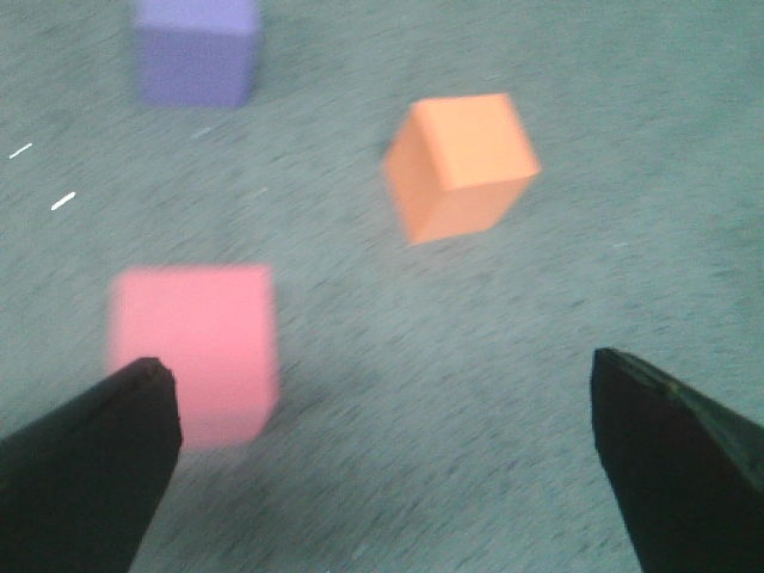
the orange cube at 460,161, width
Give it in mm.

90 millimetres

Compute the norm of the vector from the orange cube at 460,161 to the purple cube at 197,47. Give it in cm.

15.7 centimetres

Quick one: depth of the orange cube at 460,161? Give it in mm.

322 millimetres

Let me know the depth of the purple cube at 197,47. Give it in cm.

32.3 centimetres

